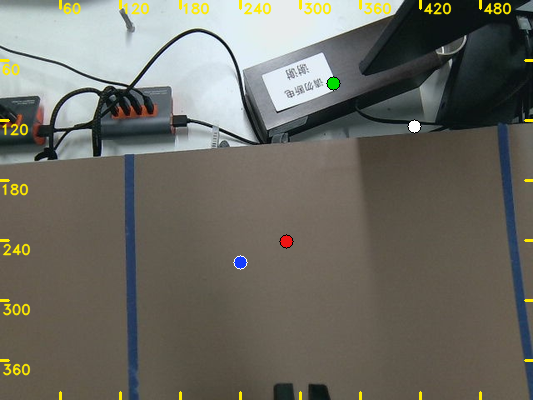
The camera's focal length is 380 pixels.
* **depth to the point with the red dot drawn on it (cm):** 40.3
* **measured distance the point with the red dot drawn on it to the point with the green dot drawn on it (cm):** 19.8
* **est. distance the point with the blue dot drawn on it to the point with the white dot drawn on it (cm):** 30.0
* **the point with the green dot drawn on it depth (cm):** 45.8
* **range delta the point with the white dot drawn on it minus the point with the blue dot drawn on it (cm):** 11.5
